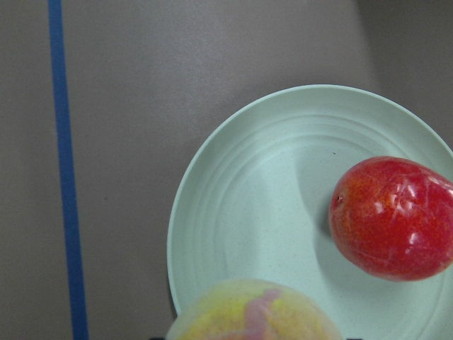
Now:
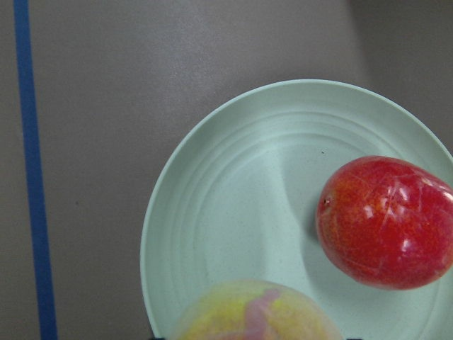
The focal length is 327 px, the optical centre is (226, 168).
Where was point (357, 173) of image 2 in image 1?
moved
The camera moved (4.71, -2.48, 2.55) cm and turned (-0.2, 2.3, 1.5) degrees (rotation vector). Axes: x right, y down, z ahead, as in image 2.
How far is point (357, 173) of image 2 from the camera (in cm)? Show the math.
Same point in image 1: it moved, so can't triangulate
Depth by eye ≈ 19.3 cm
